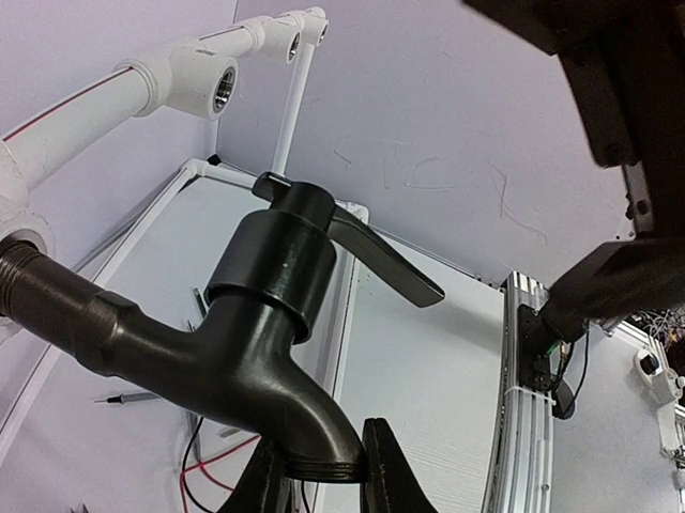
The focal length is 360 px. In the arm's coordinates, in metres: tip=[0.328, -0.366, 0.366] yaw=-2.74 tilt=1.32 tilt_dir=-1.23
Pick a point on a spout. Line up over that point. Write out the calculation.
Spout: pixel (311, 422)
Going straight down, the gripper lands at: (331, 437)
Gap right in the picture ≈ -0.010 m
Gap up in the picture ≈ -0.006 m (measured parallel to the ground, though from here the point appears above the landing spot)
Picture right, in the arm's axes = (cos(yaw), sin(yaw)) = (cos(-2.74), sin(-2.74)) = (-0.920, -0.391)
Picture up, in the arm's axes = (-sin(yaw), cos(yaw)) = (0.391, -0.920)
Move = gap right × picture right + gap up × picture up = -0.010 × (-0.920, -0.391) + (-0.006) × (0.391, -0.920) = (0.007, 0.009) m
Goal = tip + move = (0.328, -0.366) + (0.007, 0.009) = (0.335, -0.357) m
Distance to move = √(0.007² + 0.009²) = 0.011 m
Already lined up (within 0.02 m)? 0.011 < 0.02, so yes
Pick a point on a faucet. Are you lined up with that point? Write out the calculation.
Faucet: pixel (247, 322)
Going straight down, the gripper lands at: (331, 437)
Gap right in the picture ≈ -0.027 m
Gap up in the picture ≈ 0.010 m
Picture right, in the arm's axes = (cos(yaw), sin(yaw)) = (cos(-2.74), sin(-2.74)) = (-0.920, -0.391)
Picture up, in the arm's axes = (-sin(yaw), cos(yaw)) = (0.391, -0.920)
Move = gap right × picture right + gap up × picture up = -0.027 × (-0.920, -0.391) + 0.010 × (0.391, -0.920) = (0.029, 0.001) m
Goal = tip + move = (0.328, -0.366) + (0.029, 0.001) = (0.357, -0.365) m
Distance to move = √(0.029² + 0.001²) = 0.029 m
Lined up (within 0.02 m)? 0.029 ≥ 0.02, so no
